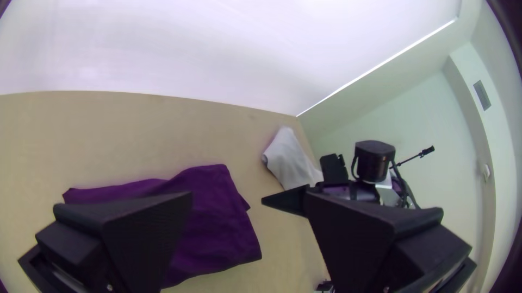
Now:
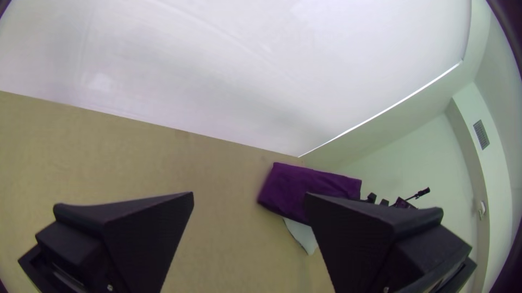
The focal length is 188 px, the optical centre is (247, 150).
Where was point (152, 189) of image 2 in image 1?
[129, 162]
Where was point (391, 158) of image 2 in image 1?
[390, 115]
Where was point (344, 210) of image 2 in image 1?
on the gripper
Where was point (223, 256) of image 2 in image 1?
hidden
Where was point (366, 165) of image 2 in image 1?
[365, 124]
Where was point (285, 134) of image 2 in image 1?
[277, 93]
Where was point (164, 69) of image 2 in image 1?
[133, 36]
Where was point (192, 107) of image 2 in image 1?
[170, 72]
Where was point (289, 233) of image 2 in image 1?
hidden
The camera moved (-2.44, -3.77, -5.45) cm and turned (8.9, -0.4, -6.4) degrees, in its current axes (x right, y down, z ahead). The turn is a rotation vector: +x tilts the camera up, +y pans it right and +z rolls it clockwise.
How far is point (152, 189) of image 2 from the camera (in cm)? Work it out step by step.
In image 1: (129, 162)
Lens distortion: too large to triangulate
Depth by eye ≈ 35.1 cm
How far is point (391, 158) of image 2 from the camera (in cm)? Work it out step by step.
In image 1: (390, 115)
Lens distortion: too large to triangulate
Depth by eye ≈ 152.8 cm
